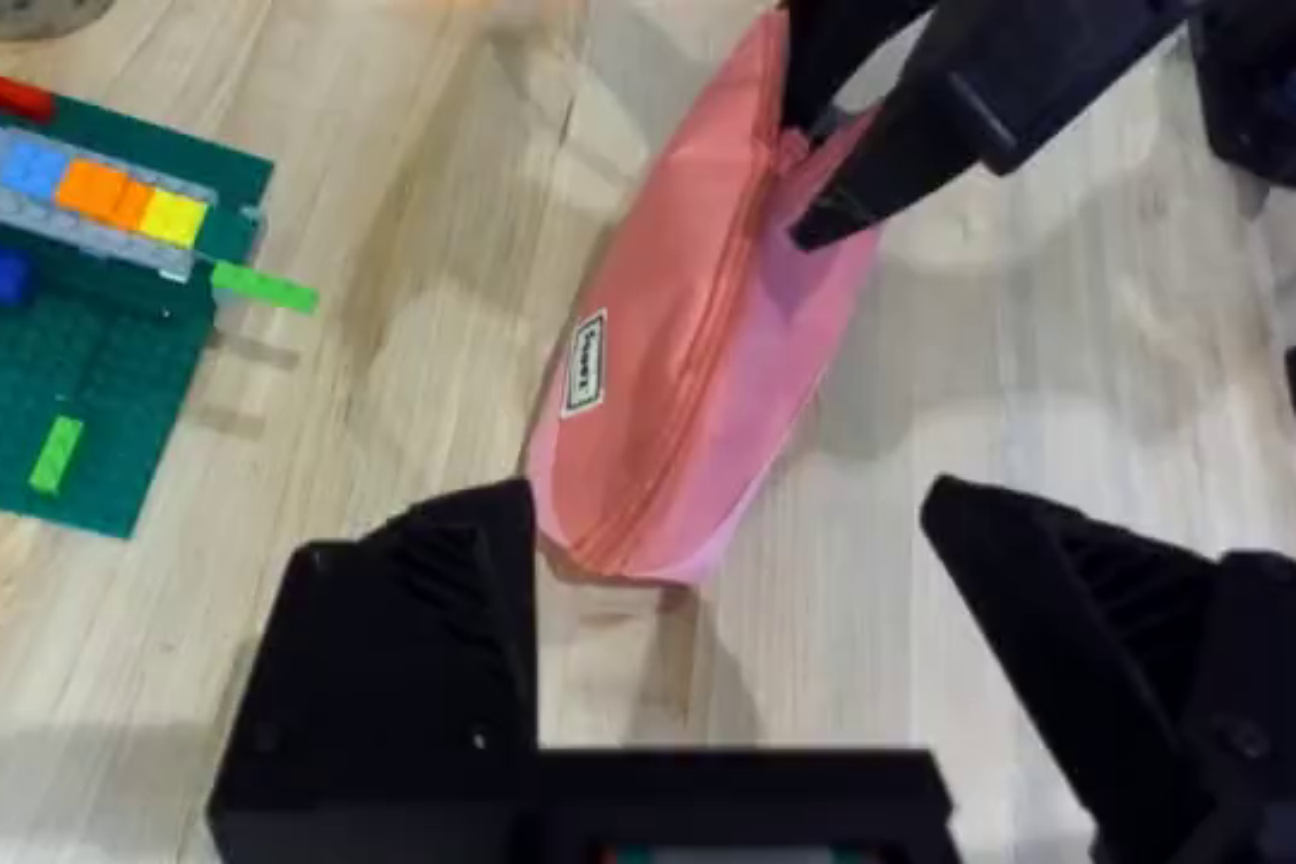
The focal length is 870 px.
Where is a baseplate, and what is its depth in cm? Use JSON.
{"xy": [90, 356], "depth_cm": 30.0}
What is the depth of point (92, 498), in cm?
28.6
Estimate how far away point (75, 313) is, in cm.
30.3
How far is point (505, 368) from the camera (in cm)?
34.5
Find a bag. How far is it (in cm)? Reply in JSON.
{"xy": [714, 313], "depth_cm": 26.9}
